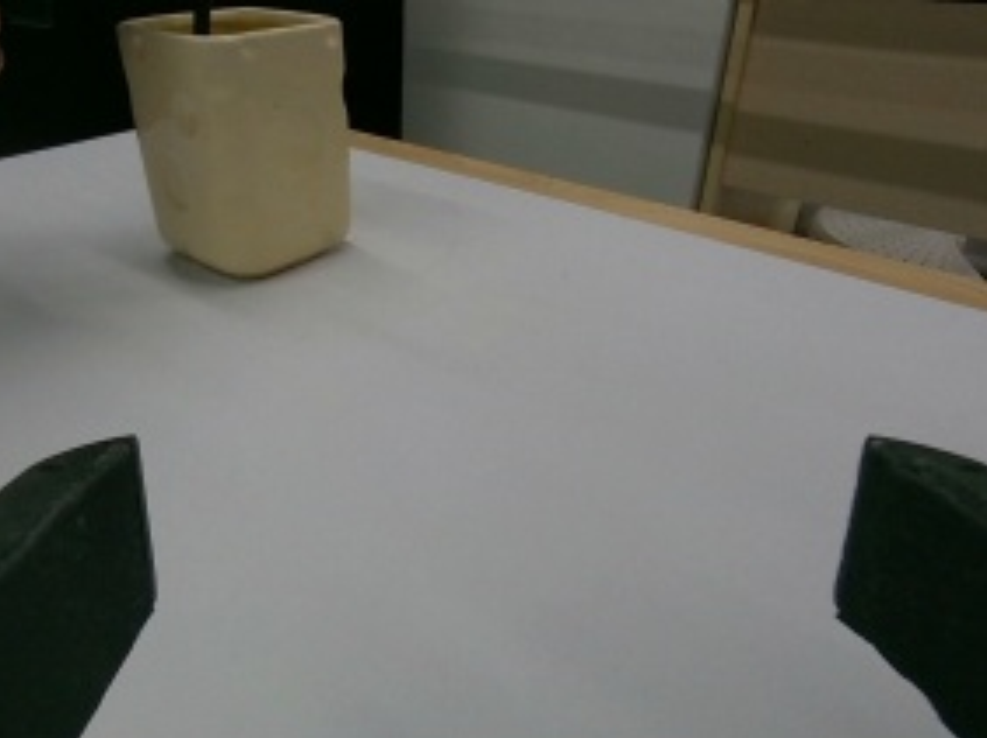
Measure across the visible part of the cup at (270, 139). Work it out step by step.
Real size ≈ 9.7 cm
Edges: (141, 148), (343, 135)
Apparent size = √((343 - 141)² + (148 - 135)²) = 202 px
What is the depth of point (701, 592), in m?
0.206
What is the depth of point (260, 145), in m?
0.338
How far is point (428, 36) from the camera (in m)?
1.688
